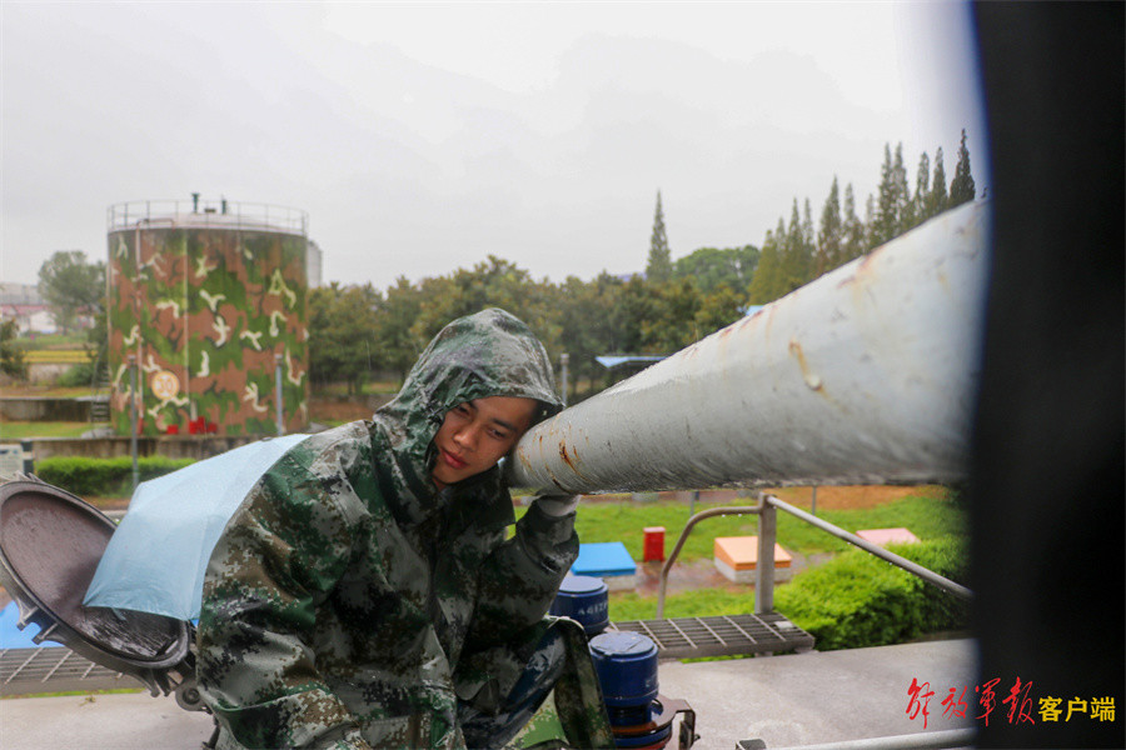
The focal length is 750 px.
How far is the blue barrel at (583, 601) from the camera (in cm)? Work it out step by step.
Edge pixels: (590, 576), (590, 637)
Real size ≈ 27.0 cm
Apparent size = 637 − 576 = 61 px
Depth = focal length × real size ÷ apparent size = 750 × 27.0 ÷ 61 = 332.0 cm
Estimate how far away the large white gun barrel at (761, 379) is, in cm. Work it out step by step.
Edge pixels: (510, 482), (985, 237)
Real size ≈ 35.3 cm
Apparent size = √((985 − 510)² + (482 − 237)²) = 534 px
Depth = focal length × real size ÷ apparent size = 750 × 35.3 ÷ 534 = 49.6 cm
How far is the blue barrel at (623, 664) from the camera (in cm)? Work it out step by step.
Edge pixels: (623, 631), (623, 707)
Real size ≈ 30.4 cm
Apparent size = 707 − 631 = 76 px
Depth = focal length × real size ÷ apparent size = 750 × 30.4 ÷ 76 = 300.0 cm
